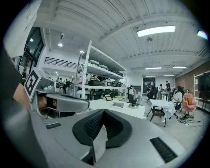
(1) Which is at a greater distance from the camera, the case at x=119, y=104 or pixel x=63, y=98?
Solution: Between pixel x=63, y=98 and the case at x=119, y=104, the one that lies farther from the camera is the case at x=119, y=104.
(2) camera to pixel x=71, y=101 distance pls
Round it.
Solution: The distance between the lens and pixel x=71, y=101 is 0.1 m.
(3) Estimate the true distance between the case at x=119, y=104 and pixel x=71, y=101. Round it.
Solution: Between the case at x=119, y=104 and pixel x=71, y=101, the distance is 0.7 m.
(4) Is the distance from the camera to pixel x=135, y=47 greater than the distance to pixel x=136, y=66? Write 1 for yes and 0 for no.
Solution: 0
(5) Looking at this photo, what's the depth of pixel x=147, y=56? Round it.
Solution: As far as I can tell, pixel x=147, y=56 is 1.9 m from the camera.
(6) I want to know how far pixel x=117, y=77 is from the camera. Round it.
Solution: As far as I can tell, pixel x=117, y=77 is 1.8 m from the camera.
